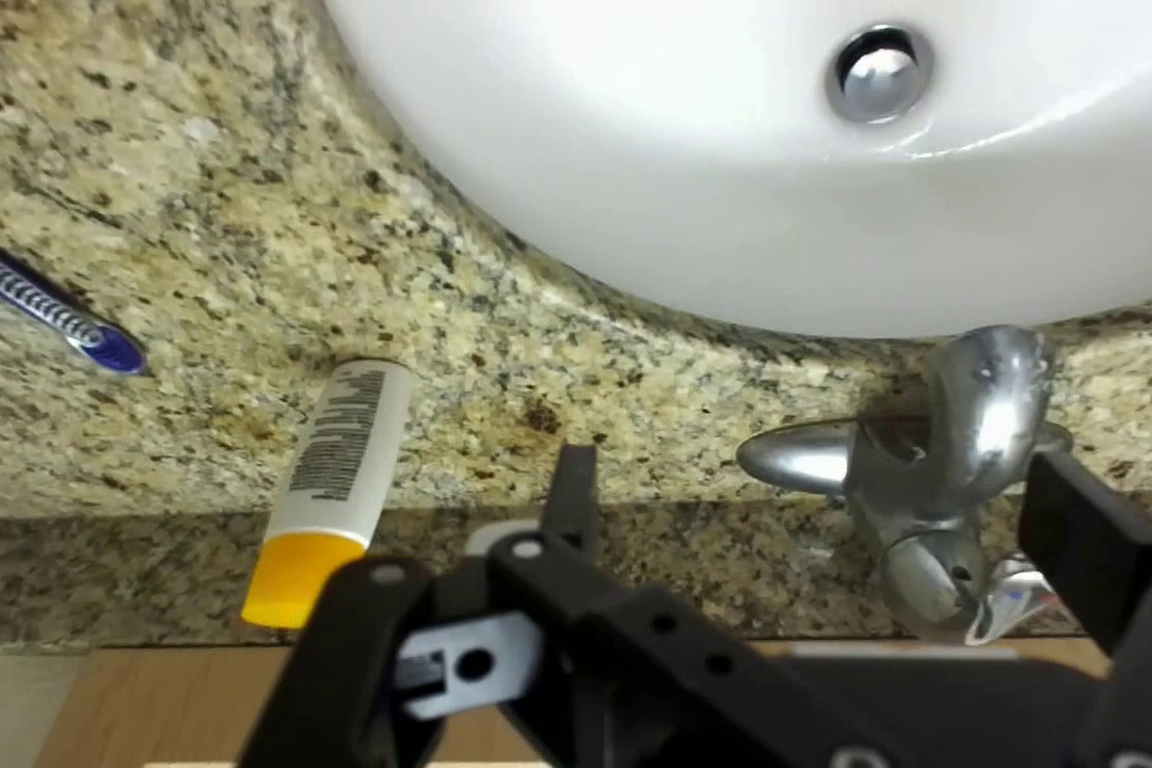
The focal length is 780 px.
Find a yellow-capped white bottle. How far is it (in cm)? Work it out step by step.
Pixel: (337, 478)
Edges: (286, 628), (377, 360)
Apparent span = √((377 − 286)² + (628 − 360)²) = 283 px
True span ≈ 11.7 cm
Depth = focal length × true span ÷ apparent span = 780 × 11.7 ÷ 283 = 32.2 cm
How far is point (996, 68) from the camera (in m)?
0.27
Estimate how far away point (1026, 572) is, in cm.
23.9
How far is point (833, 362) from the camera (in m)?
0.35
